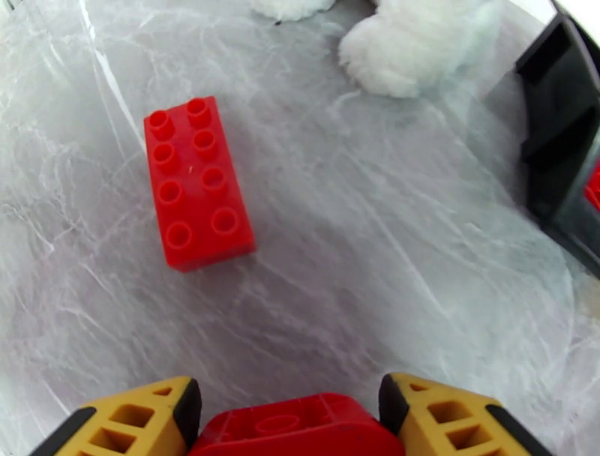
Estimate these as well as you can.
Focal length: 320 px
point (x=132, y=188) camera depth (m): 0.13
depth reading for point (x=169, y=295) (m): 0.12
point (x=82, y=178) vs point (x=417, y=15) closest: point (x=417, y=15)
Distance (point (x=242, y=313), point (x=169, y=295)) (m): 0.03
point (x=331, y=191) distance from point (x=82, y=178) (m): 0.12
